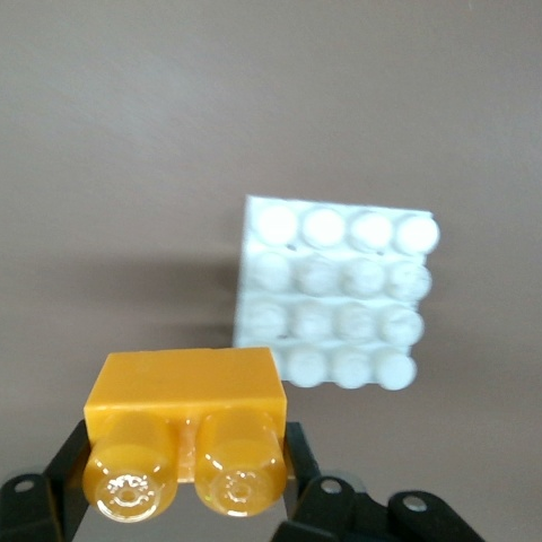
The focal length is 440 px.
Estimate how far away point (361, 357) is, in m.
0.306
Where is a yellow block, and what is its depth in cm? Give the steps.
Position in the image: (173, 417)
Edge pixels: (89, 436), (283, 433)
Span in pixels = sqrt((283 - 89)^2 + (436 - 433)^2) = 194 px
True span: about 6.0 cm
Distance = focal length * true span / span in pixels = 440 * 6.0 / 194 = 13.6 cm
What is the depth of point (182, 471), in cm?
13.9
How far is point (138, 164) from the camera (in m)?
0.279
